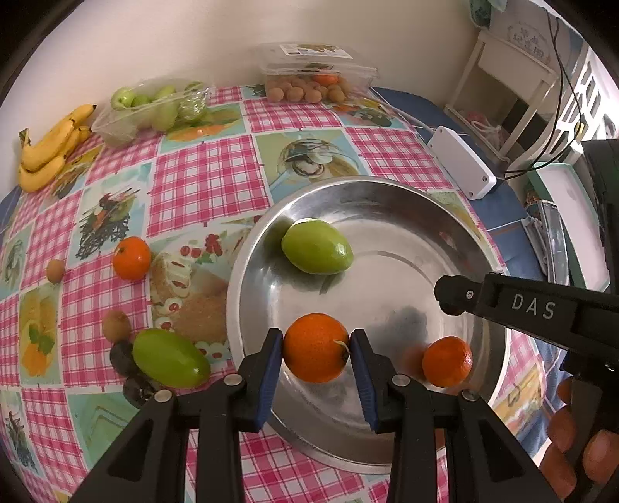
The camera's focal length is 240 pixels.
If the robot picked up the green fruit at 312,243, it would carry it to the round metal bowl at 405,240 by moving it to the right in the frame.
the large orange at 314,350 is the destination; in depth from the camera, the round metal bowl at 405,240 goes closer
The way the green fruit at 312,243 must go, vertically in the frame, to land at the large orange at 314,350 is down.
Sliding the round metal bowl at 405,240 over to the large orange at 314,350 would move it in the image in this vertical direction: down.
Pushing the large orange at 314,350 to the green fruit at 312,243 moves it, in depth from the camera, farther
